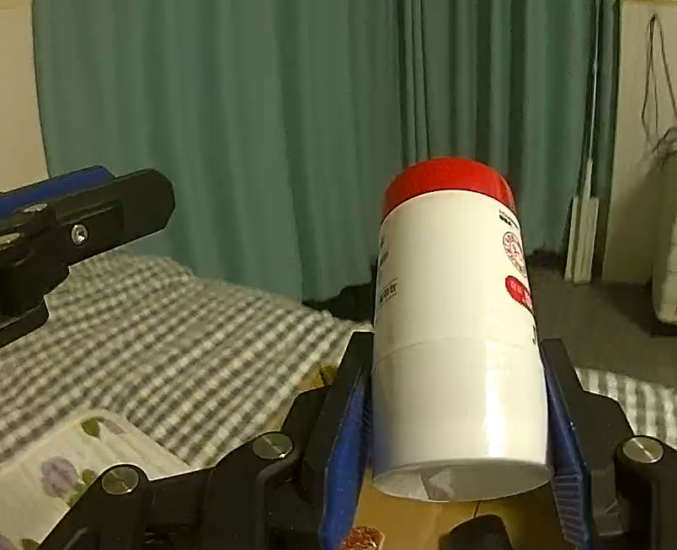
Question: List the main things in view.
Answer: Gripper, white container, checkered cloth, floral fabric, green curtains

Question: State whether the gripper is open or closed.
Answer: The gripper in front is partly open, with its fingers on either side of a container.

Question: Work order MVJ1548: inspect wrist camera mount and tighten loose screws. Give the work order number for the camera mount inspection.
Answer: The work order number is MVJ1548.

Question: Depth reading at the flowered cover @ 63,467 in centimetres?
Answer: Roughly 42.6 centimetres.

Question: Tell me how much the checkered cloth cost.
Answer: I can't tell the cloth's price from a photo.

